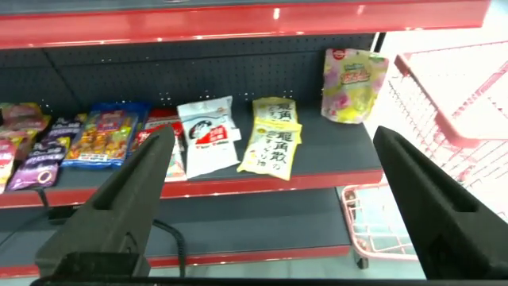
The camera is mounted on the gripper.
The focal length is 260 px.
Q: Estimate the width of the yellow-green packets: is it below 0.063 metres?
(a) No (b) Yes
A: a
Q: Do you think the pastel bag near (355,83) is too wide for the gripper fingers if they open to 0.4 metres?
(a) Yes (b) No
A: b
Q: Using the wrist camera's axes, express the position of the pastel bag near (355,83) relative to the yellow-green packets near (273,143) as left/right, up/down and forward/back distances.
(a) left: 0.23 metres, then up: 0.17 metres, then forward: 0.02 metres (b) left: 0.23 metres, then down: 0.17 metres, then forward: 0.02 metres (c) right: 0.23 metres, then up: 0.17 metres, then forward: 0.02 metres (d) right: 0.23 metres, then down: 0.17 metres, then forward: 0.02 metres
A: c
